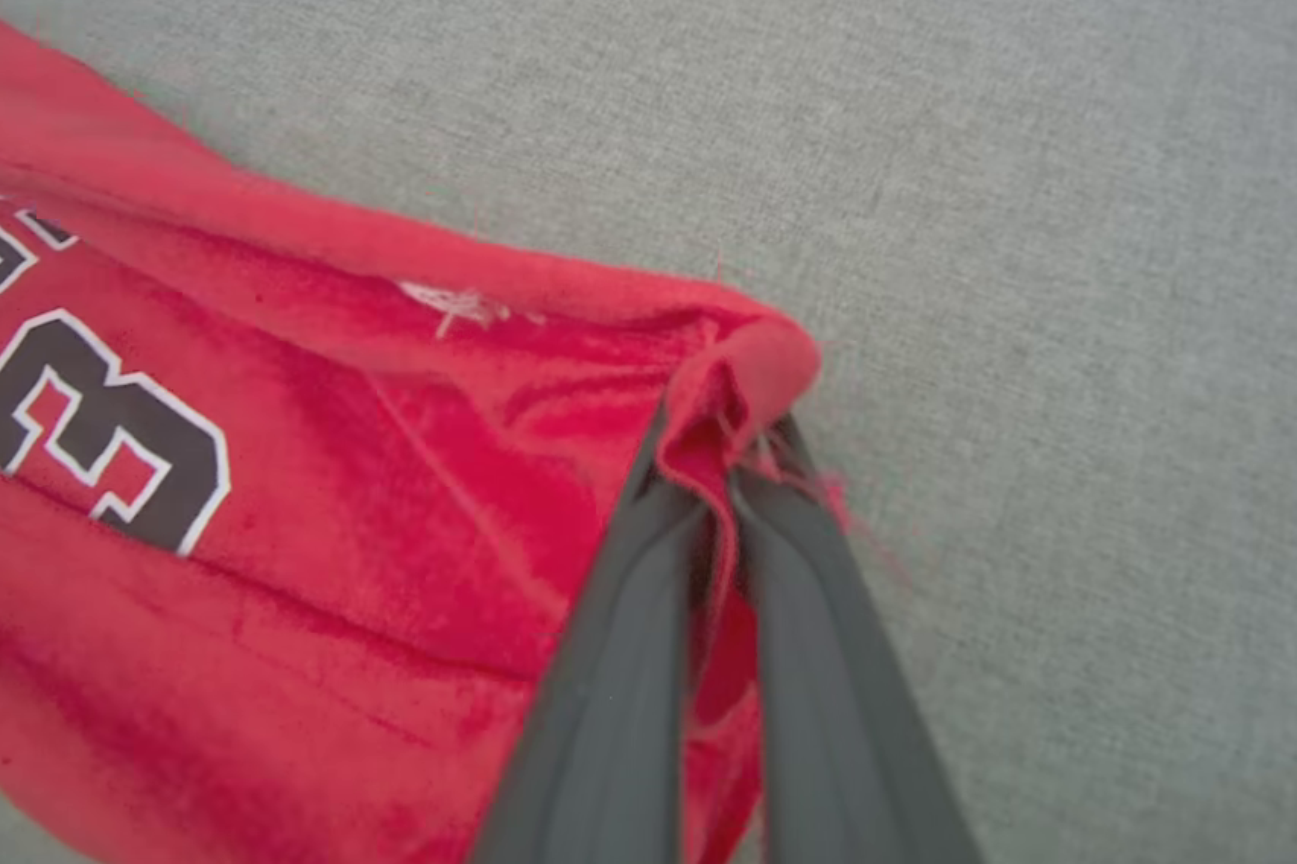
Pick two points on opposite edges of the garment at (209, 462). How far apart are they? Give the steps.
Real span ≈ 15.2 cm
Opposite edges: (55, 829), (321, 200)
Apparent span = √((321 - 55)² + (829 - 200)²) = 683 px
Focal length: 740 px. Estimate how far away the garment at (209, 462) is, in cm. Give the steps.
Distance from the camera = focal length · real span / apparent span = 740 · 15.2 / 683 = 16.5 cm
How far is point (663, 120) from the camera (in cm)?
20.5
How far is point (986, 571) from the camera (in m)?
0.159
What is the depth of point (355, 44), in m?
0.223
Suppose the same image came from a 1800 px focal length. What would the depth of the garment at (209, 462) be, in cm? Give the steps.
Distance from the camera = focal length · real span / apparent span = 1800 · 15.2 / 683 = 40.1 cm
